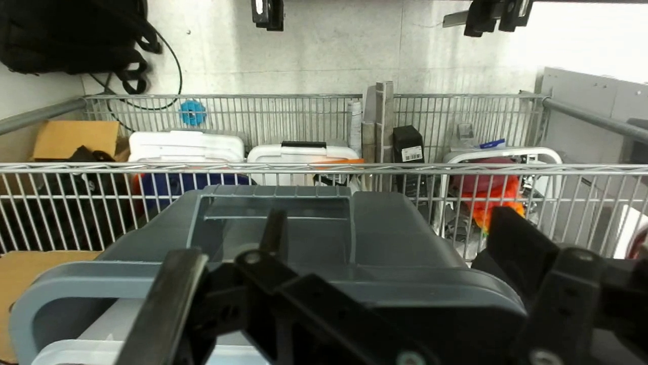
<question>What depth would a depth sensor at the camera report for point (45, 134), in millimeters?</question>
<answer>968 mm</answer>
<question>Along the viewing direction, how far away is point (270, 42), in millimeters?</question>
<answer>1171 mm</answer>
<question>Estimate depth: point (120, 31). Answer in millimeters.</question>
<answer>1038 mm</answer>
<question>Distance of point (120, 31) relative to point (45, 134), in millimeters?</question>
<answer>341 mm</answer>
